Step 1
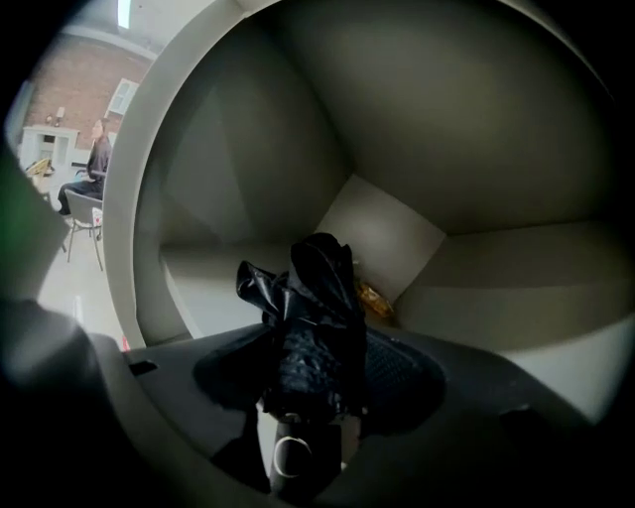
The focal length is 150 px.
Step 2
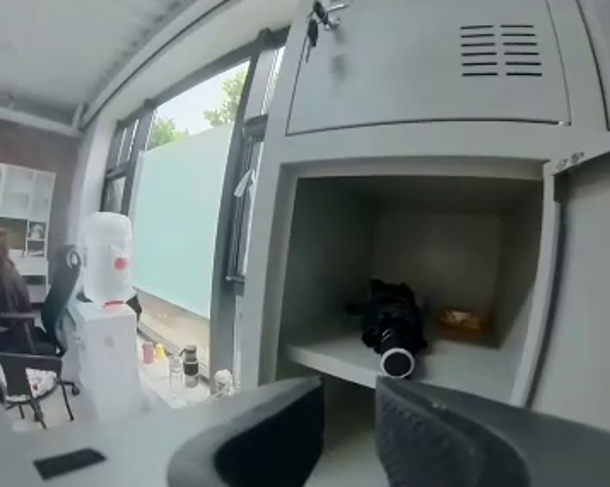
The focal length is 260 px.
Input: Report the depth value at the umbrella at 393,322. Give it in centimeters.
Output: 29.7 centimeters
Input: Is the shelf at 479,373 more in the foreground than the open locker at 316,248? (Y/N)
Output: Y
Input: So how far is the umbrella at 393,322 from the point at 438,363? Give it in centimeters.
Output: 7.8 centimeters
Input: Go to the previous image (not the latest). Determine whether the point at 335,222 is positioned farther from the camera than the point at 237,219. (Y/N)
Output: Y
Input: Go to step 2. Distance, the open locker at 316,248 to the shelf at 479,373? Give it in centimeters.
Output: 28.1 centimeters
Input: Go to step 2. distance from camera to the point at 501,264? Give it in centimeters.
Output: 40.8 centimeters
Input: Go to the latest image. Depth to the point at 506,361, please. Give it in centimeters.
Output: 24.6 centimeters
